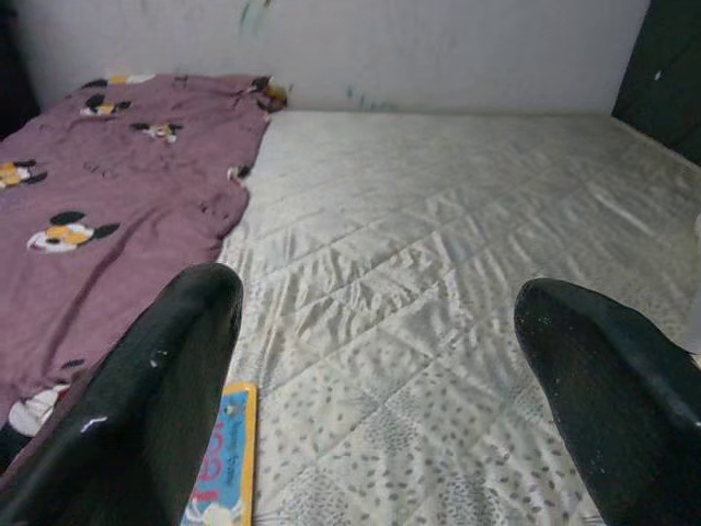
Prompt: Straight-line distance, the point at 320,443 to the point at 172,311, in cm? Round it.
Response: 42 centimetres

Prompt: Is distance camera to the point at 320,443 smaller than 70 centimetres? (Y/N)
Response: Y

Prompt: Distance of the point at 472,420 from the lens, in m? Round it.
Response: 0.48 metres

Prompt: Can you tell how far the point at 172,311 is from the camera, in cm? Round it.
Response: 7 centimetres

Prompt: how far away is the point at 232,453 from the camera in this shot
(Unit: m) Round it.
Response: 0.44 metres

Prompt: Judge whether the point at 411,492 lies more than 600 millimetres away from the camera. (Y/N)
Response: N

